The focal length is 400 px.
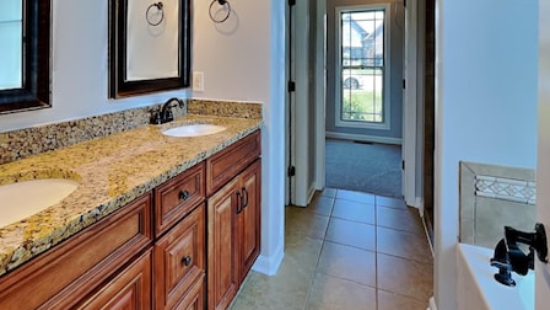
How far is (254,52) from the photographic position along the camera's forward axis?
7.50 feet

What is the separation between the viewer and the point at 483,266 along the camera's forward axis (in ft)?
5.35

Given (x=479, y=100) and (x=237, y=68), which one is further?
(x=237, y=68)

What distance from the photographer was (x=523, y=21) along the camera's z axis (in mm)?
1670

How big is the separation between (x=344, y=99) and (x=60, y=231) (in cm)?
646

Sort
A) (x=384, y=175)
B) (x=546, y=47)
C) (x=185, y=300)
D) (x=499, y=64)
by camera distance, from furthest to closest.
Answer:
(x=384, y=175) > (x=499, y=64) > (x=185, y=300) > (x=546, y=47)

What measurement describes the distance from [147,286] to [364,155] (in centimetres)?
492

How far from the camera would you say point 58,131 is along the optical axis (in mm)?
1453

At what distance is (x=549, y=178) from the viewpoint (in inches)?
28.8

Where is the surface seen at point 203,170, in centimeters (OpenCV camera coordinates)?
(-28, 6, 153)

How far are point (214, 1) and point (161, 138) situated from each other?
1.04m

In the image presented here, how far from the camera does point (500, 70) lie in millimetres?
1716

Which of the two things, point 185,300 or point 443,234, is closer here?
point 185,300

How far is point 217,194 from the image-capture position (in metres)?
1.69

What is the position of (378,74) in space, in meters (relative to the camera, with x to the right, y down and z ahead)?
(1.64, -1.29, 6.60)

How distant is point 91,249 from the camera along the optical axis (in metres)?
0.88

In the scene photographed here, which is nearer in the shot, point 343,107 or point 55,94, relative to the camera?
point 55,94

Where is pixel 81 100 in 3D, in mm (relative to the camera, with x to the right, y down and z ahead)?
(-807, -228, 1591)

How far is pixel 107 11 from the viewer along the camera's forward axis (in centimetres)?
170

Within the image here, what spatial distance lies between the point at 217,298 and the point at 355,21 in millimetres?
5819

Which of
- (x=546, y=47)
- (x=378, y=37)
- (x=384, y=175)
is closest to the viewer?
(x=546, y=47)

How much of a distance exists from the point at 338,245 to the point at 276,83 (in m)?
1.22

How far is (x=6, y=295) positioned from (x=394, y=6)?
21.5 feet
